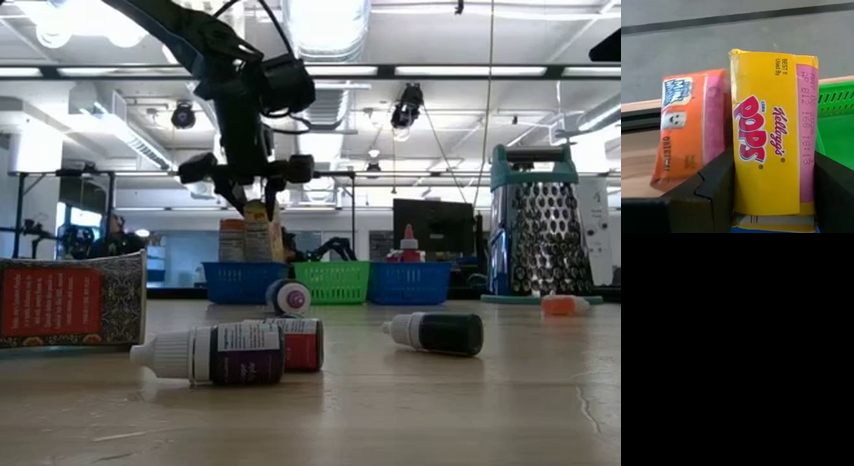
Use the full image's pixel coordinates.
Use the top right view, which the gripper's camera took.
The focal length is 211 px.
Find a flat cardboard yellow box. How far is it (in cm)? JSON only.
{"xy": [772, 129], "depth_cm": 8.0}
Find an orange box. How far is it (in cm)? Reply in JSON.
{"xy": [691, 123], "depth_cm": 11.4}
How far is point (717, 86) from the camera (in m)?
0.12
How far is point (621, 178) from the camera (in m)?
0.23
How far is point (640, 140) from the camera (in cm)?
24.6
